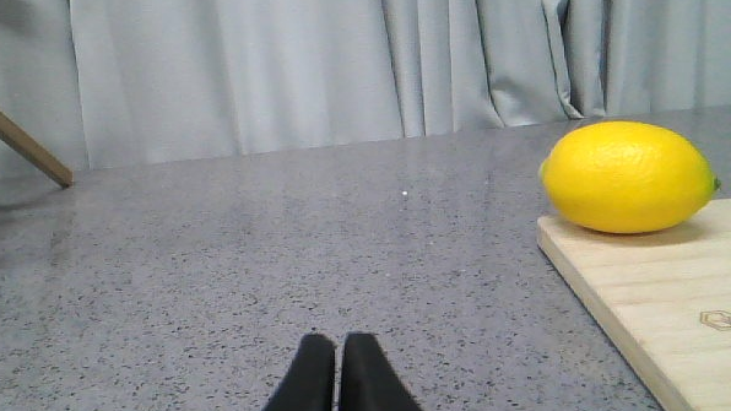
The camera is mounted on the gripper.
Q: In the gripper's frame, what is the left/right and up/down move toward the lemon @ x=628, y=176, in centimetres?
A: right 16 cm and down 3 cm
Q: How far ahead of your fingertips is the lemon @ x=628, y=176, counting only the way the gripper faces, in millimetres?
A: about 208 mm
